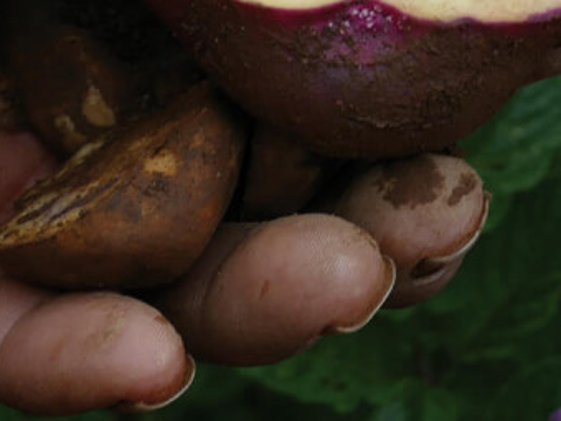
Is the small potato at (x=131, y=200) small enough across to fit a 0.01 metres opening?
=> no
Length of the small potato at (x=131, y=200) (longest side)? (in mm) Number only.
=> 40
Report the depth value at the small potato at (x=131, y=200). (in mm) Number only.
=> 342
